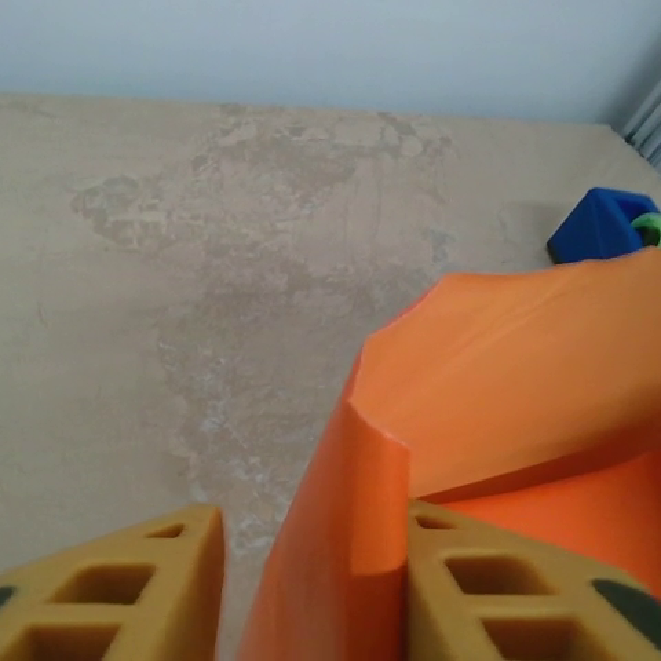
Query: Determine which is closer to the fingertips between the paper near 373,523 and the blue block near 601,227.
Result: paper
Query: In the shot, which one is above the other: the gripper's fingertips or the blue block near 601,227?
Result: the blue block near 601,227
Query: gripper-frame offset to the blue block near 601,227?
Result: 242 mm to the right, 43 mm down, 347 mm forward
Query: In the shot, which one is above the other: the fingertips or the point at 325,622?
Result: the fingertips
